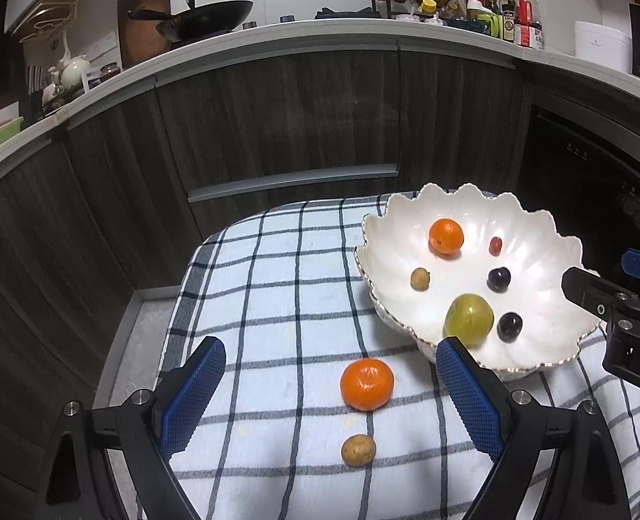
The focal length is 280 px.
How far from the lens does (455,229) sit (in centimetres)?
31.5

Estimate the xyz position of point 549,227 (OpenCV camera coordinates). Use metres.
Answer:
(0.303, -0.044, 0.279)

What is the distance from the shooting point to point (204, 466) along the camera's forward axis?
6.90 inches

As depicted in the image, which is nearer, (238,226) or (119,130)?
(238,226)

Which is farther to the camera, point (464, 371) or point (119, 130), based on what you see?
point (119, 130)

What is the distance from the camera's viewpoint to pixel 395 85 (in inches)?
22.25

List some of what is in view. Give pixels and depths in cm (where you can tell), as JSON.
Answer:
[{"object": "checked cloth", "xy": [279, 289], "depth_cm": 33.0}, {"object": "green fruit", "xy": [468, 319], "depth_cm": 21.8}, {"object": "tan fruit", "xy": [357, 450], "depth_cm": 16.9}, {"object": "mandarin", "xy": [367, 383], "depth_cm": 20.2}, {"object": "white scalloped bowl", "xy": [558, 252], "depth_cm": 26.1}, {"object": "wok", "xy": [210, 14]}]

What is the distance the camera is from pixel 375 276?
0.277 metres

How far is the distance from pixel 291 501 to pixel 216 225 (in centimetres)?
75.3

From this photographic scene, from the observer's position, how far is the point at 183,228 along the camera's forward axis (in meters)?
0.782

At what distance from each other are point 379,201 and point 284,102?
1.151 ft

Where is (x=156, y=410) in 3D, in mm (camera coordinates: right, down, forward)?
(-47, 42, 61)

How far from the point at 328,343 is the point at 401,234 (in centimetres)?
16.8

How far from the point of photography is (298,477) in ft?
0.561

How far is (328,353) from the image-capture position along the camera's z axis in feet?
0.854

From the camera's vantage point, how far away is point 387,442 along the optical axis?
188mm

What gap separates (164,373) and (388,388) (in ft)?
0.726

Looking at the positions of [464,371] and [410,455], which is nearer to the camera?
[464,371]
